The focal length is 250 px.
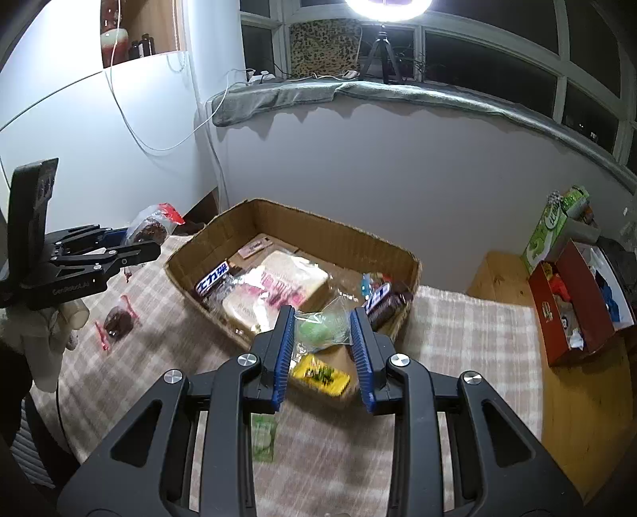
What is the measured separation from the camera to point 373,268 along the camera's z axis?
288mm

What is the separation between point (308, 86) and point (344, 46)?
0.71 metres

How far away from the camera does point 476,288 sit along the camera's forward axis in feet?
2.33

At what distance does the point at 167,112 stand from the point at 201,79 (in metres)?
0.18

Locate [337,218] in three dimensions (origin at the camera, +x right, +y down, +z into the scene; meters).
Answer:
(0.057, -0.103, 0.771)

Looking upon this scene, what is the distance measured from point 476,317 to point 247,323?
0.856 feet

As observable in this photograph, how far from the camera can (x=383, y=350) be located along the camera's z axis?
0.09 m

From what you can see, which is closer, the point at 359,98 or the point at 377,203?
the point at 359,98

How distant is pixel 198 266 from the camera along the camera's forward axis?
0.993 feet

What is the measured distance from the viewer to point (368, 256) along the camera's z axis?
11.20 inches

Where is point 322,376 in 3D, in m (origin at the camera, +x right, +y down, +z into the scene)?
(0.003, 0.114, 0.202)

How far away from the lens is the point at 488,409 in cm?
5.0

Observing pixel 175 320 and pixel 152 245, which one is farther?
pixel 175 320

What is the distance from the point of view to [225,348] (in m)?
0.24

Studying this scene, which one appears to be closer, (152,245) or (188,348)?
(152,245)

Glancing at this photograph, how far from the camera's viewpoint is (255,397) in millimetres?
65

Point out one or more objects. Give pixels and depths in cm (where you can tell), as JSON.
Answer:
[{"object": "white-pink packet", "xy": [278, 286], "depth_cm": 25.3}, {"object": "green sweet", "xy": [322, 330]}, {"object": "green sachet", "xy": [262, 438], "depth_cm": 16.9}, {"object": "red box", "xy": [573, 302]}, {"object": "green carton", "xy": [545, 234]}, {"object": "cake packet", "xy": [153, 226], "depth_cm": 19.2}]

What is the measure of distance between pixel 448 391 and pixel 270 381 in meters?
0.06
